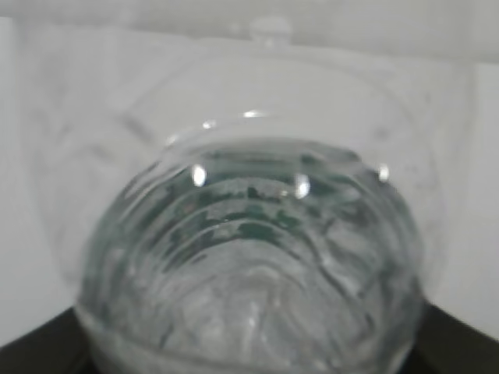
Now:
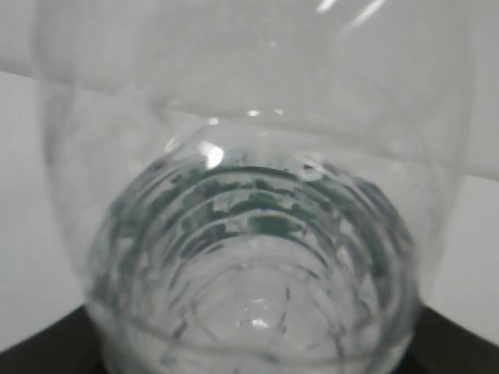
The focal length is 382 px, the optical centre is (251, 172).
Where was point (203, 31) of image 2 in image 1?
out of view
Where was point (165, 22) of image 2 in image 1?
out of view
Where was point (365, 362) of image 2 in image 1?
on the gripper
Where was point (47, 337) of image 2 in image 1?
on the gripper
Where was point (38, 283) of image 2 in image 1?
out of view
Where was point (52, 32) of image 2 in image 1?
out of view
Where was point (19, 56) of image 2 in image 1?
out of view
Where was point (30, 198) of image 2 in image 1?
out of view
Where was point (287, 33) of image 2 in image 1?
out of view
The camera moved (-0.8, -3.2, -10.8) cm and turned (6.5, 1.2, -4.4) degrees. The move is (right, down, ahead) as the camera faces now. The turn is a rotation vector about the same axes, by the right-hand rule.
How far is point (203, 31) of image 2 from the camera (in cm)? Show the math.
Same point in image 1: out of view, so can't triangulate
Estimated depth ~ 39.5 cm
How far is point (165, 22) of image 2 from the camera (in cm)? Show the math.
Same point in image 1: out of view, so can't triangulate
Estimated depth ~ 39.8 cm
